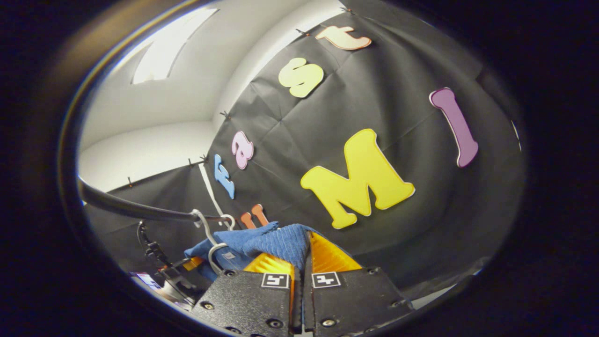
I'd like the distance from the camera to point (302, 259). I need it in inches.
3.4 in
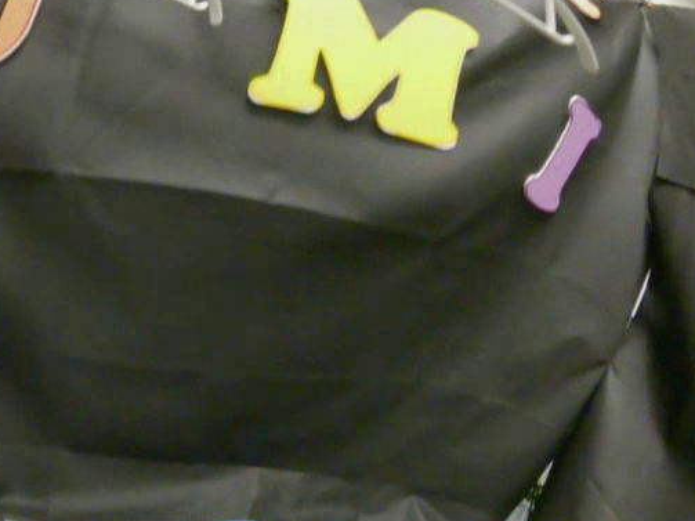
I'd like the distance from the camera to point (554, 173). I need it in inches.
27.8 in
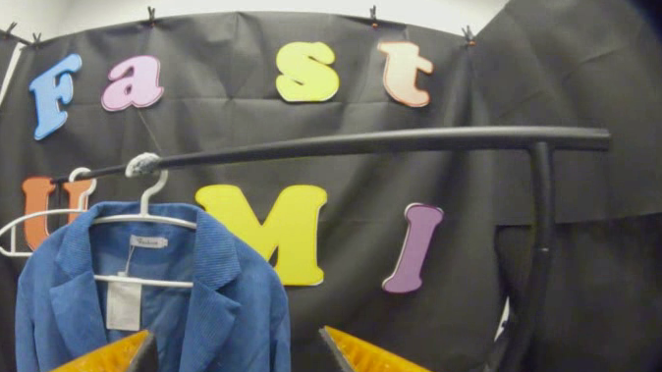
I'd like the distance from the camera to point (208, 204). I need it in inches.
30.4 in
